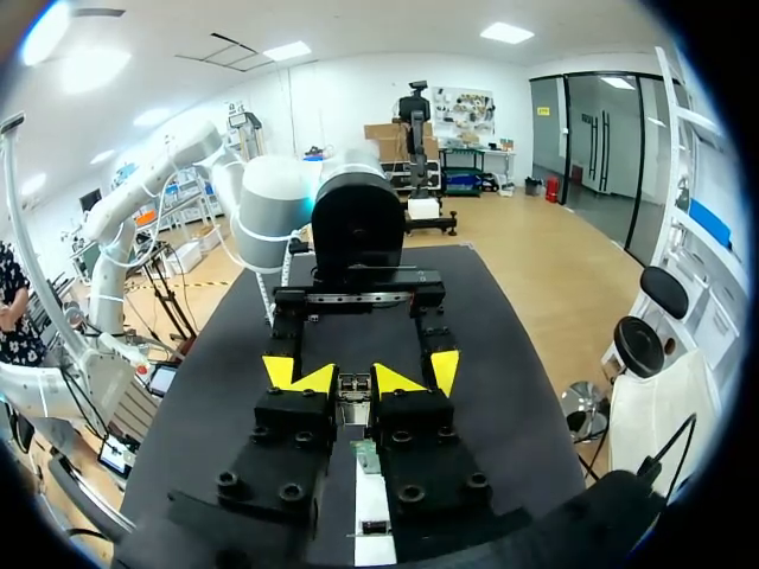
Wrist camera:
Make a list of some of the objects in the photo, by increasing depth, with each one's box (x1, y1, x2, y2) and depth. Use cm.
white box: [407, 198, 440, 219]; 225.0 cm
white box: [167, 241, 203, 274]; 252.5 cm
cardboard box: [364, 122, 433, 140]; 287.0 cm
white box: [194, 230, 221, 254]; 291.9 cm
cardboard box: [374, 138, 439, 162]; 299.9 cm
red trash bin: [546, 177, 559, 203]; 301.5 cm
white pegboard: [429, 87, 496, 139]; 311.0 cm

